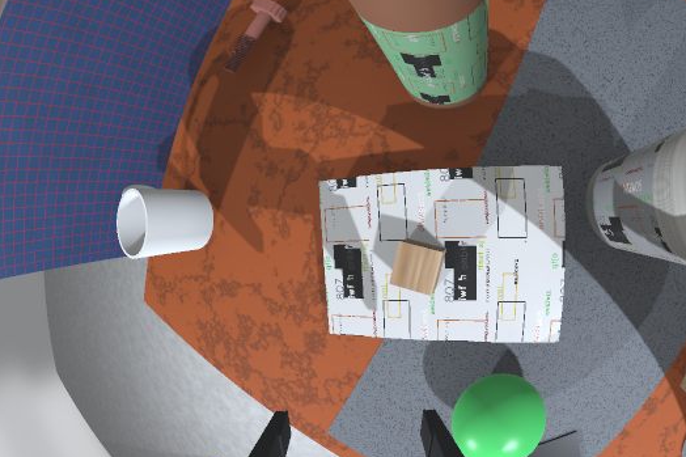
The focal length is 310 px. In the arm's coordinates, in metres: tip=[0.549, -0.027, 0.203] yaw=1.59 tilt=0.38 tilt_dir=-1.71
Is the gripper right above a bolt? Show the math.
Bolt: at (263, 16)
Where the gripper would land: (407, 340)
Gap right in the picture ≈ -0.131 m
Gap up in the picture ≈ 0.314 m
Picture right, in the arm's axes = (cos(yaw), sin(yaw)) = (cos(1.59), sin(1.59)) = (-0.019, 1.000)
Picture up, in the arm's axes = (-sin(yaw), cos(yaw)) = (-1.000, -0.019)
Move = gap right × picture right + gap up × picture up = -0.131 × (-0.019, 1.000) + 0.314 × (-1.000, -0.019) = (-0.312, -0.137) m
Target = tip + move = (0.549, -0.027) + (-0.312, -0.137) = (0.237, -0.164) m
Distance to move = √((-0.312)² + (-0.137)²) = 0.341 m
Lined up (within 0.02 m)? 0.341 ≥ 0.02, so no
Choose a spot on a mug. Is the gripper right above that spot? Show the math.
Mug: at (165, 220)
Where the gripper would land: (407, 340)
Gap right in the picture ≈ -0.212 m
Gap up in the picture ≈ 0.106 m
Picture right, in the arm's axes = (cos(yaw), sin(yaw)) = (cos(1.59), sin(1.59)) = (-0.019, 1.000)
Picture up, in the arm's axes = (-sin(yaw), cos(yaw)) = (-1.000, -0.019)
Move = gap right × picture right + gap up × picture up = -0.212 × (-0.019, 1.000) + 0.106 × (-1.000, -0.019) = (-0.102, -0.214) m
Target = tip + move = (0.549, -0.027) + (-0.102, -0.214) = (0.447, -0.241) m
Distance to move = √((-0.102)² + (-0.214)²) = 0.237 m
Lined up (within 0.02 m)? 0.237 ≥ 0.02, so no
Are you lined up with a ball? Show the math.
Ball: at (499, 420)
Where the gripper would land: (407, 340)
Gap right in the picture ≈ 0.078 m
Gap up in the picture ≈ -0.024 m
Picture right, in the arm's axes = (cos(yaw), sin(yaw)) = (cos(1.59), sin(1.59)) = (-0.019, 1.000)
Picture up, in the arm's axes = (-sin(yaw), cos(yaw)) = (-1.000, -0.019)
Move = gap right × picture right + gap up × picture up = 0.078 × (-0.019, 1.000) + (-0.024) × (-1.000, -0.019) = (0.023, 0.078) m
Target = tip + move = (0.549, -0.027) + (0.023, 0.078) = (0.572, 0.051) m
Distance to move = √(0.023² + 0.078²) = 0.081 m
Lined up (within 0.02 m)? 0.081 ≥ 0.02, so no
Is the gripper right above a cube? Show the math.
Cube: at (416, 266)
Where the gripper would land: (407, 340)
Gap right in the picture ≈ 0.015 m
Gap up in the picture ≈ 0.072 m
Picture right, in the arm's axes = (cos(yaw), sin(yaw)) = (cos(1.59), sin(1.59)) = (-0.019, 1.000)
Picture up, in the arm's axes = (-sin(yaw), cos(yaw)) = (-1.000, -0.019)
Move = gap right × picture right + gap up × picture up = 0.015 × (-0.019, 1.000) + 0.072 × (-1.000, -0.019) = (-0.072, 0.014) m
Target = tip + move = (0.549, -0.027) + (-0.072, 0.014) = (0.477, -0.013) m
Distance to move = √((-0.072)² + 0.014²) = 0.073 m
Lined up (within 0.02 m)? 0.073 ≥ 0.02, so no
